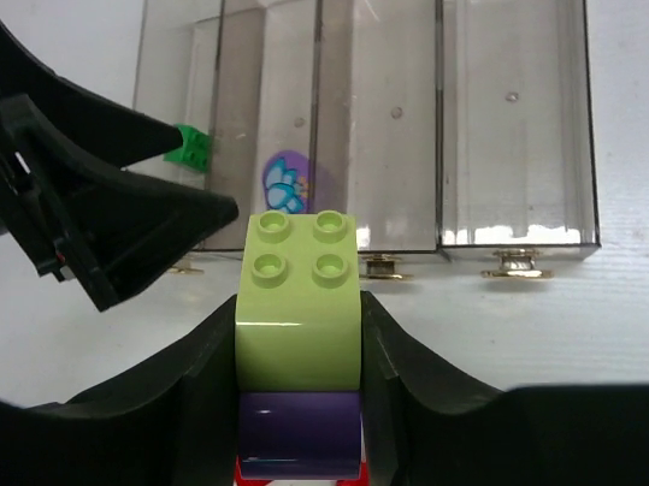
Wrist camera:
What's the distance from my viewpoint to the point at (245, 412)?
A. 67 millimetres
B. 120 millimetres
B.
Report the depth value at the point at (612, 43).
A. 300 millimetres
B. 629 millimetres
A.
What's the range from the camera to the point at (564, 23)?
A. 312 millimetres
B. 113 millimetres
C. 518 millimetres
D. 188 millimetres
A.
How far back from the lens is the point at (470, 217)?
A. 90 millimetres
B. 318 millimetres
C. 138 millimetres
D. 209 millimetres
B.
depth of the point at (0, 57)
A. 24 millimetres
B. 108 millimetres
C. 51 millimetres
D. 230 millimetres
D.
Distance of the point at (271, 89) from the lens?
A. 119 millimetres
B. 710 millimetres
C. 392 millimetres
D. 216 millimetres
C.
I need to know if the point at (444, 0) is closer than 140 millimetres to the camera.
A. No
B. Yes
A.
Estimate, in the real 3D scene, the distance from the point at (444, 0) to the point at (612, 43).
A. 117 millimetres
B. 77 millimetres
A.
